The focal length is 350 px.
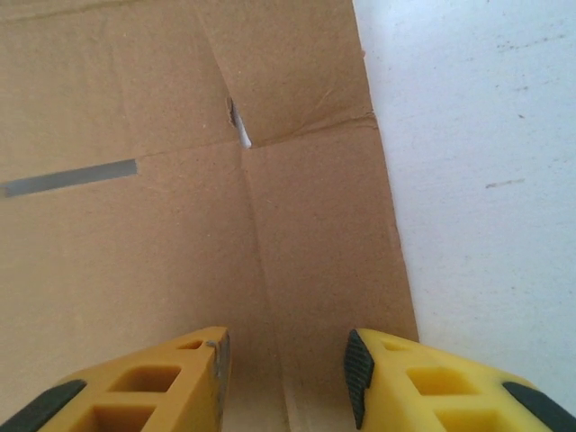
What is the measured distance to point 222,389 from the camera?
8.9 cm

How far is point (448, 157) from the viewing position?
0.086m

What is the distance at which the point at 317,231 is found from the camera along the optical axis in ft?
0.315

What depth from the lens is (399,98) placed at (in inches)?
3.53

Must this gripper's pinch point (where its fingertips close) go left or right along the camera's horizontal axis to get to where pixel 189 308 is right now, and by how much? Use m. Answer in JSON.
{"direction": "left", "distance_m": 0.031}

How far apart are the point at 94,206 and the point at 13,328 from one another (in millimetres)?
50

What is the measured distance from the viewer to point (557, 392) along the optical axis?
8.0 centimetres

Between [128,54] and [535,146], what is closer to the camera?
[535,146]

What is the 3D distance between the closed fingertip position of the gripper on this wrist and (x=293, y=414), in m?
0.020

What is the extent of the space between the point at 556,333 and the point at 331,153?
6.8 cm

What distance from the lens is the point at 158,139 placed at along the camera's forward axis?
105 mm

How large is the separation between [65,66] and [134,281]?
2.86 inches

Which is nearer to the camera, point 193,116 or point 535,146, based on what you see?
point 535,146

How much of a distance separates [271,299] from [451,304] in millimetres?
47

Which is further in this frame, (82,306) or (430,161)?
(82,306)

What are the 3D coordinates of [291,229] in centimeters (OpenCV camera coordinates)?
(0.0, 0.4, 9.8)

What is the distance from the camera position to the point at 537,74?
0.265 ft

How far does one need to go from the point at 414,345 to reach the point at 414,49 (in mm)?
72

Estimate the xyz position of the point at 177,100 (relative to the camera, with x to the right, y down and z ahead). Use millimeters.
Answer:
(-33, -34, 104)

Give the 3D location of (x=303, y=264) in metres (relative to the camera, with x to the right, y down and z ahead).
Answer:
(0.004, 0.013, 0.097)

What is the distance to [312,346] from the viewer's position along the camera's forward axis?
96 mm

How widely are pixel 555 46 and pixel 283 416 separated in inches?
4.55

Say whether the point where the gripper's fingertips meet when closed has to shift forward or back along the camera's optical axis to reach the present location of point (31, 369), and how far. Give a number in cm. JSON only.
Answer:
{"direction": "forward", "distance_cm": 2.0}

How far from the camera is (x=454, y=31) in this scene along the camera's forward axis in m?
0.086

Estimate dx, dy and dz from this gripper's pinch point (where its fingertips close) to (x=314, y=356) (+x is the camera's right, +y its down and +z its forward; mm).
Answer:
(6, 3, 3)
